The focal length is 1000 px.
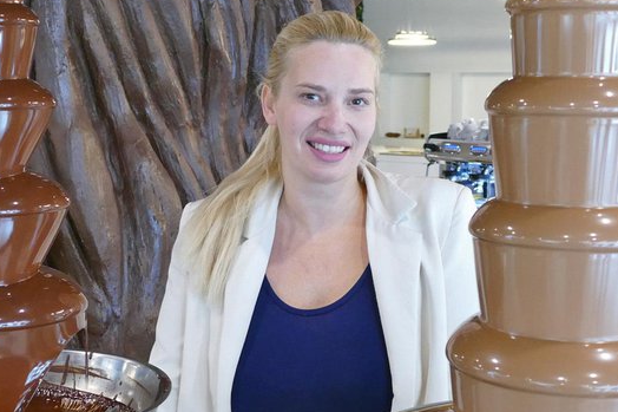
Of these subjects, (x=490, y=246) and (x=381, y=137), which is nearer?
(x=490, y=246)

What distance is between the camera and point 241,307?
1635mm

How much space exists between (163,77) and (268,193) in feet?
3.71

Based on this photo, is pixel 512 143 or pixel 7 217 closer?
pixel 512 143

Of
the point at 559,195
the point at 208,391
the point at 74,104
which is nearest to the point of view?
the point at 559,195

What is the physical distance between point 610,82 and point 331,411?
1.05 metres

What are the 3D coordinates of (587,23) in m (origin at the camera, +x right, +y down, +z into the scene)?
(0.19, -0.13, 0.69)

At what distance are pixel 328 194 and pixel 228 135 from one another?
4.29ft

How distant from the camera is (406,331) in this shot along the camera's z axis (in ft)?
5.33

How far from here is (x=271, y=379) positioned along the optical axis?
5.40 ft

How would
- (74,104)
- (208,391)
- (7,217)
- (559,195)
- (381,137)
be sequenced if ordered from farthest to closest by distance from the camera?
(381,137)
(74,104)
(208,391)
(7,217)
(559,195)

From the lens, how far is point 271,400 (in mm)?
1644

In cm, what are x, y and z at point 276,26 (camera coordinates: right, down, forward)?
(-10, -54, 304)

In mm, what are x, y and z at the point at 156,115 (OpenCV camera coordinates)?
(-428, -254, 2822)

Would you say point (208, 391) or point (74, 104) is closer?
point (208, 391)

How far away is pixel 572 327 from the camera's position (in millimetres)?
680

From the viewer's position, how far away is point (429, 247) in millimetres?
1672

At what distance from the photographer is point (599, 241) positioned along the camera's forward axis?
2.18ft

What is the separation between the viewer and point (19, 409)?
3.24 ft

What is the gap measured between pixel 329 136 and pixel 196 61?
1315 mm

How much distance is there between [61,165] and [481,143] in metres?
5.88

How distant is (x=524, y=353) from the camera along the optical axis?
68cm

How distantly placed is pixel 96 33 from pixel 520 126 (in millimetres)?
2173
